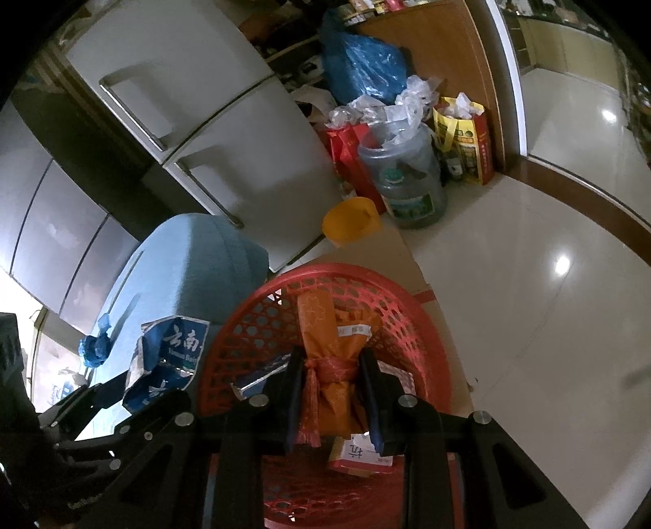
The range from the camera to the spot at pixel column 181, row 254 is 0.319m.
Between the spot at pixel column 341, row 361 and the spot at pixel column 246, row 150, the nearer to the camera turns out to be the spot at pixel column 341, row 361.
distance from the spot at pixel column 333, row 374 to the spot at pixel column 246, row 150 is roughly 0.863m
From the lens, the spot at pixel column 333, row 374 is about 0.102m away.
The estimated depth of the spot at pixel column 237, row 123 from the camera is 0.666m.
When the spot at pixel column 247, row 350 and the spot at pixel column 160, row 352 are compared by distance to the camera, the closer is the spot at pixel column 160, row 352.
